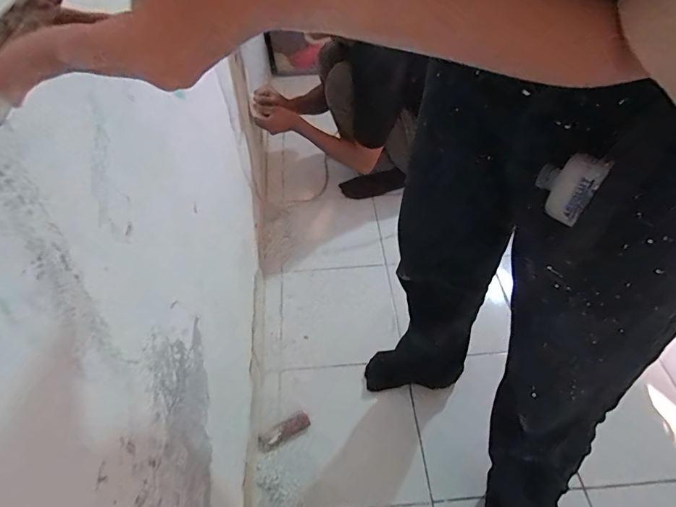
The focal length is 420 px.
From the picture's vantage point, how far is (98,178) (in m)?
0.341

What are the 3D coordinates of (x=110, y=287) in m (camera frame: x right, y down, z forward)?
(-0.190, 0.029, 0.348)

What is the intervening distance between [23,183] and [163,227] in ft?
0.745

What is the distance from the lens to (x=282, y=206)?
1369 mm

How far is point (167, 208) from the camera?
0.508 m

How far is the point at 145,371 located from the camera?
405 millimetres

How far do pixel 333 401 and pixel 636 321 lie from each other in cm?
67.5

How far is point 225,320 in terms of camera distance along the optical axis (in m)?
0.734

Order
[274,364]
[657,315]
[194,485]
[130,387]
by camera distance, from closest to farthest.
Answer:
[130,387]
[657,315]
[194,485]
[274,364]

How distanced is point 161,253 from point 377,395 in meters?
0.655

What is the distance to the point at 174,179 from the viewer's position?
0.548 meters

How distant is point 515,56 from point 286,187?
1.220 metres

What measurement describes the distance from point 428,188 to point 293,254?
0.724m

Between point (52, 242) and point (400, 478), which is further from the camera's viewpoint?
point (400, 478)

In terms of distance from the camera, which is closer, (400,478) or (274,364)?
(400,478)

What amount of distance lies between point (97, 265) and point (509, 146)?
398 millimetres

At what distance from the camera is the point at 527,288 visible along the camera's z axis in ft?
1.678

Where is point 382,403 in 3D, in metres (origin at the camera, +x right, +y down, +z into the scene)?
(0.100, 0.340, 0.944)

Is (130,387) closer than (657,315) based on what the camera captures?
Yes

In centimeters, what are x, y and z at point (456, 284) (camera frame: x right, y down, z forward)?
(19.8, 5.1, 69.7)

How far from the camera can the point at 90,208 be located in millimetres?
328

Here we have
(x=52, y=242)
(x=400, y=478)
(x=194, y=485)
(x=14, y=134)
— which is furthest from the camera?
(x=400, y=478)

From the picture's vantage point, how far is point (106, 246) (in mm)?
351
